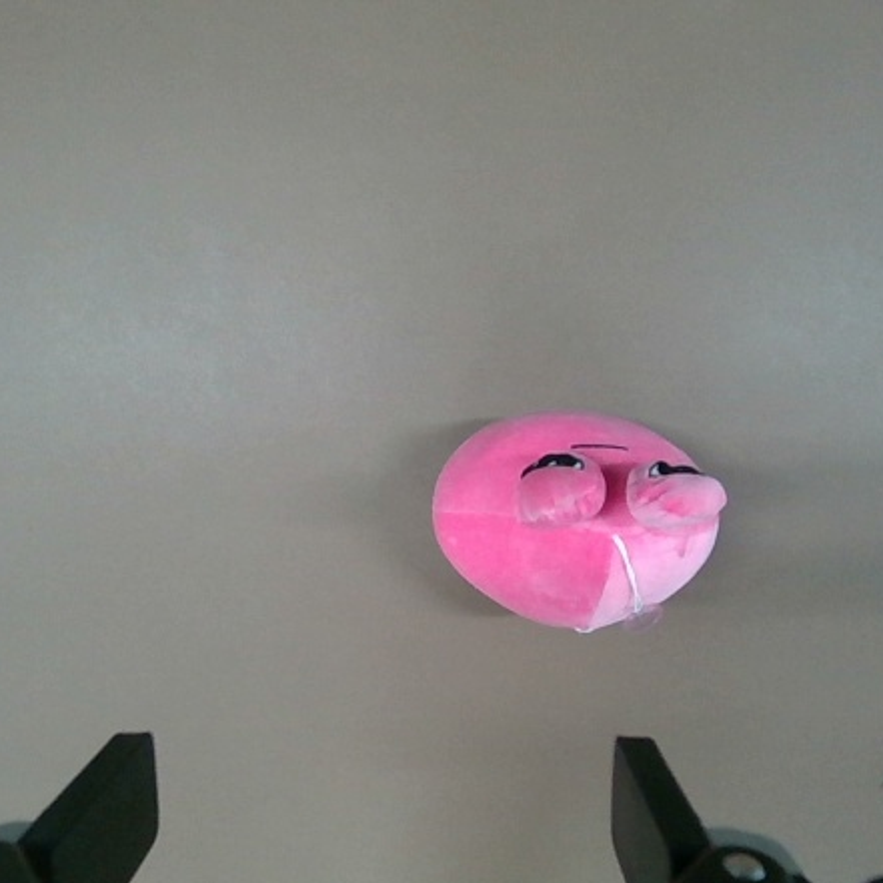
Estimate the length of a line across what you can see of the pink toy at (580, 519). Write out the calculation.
True span ≈ 17.0 cm
Edge pixels: (458, 450), (688, 581)
Apparent span = √((688 - 458)² + (581 - 450)²) = 265 px
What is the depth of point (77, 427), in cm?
59.7
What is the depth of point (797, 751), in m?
0.626
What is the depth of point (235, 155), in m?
0.572
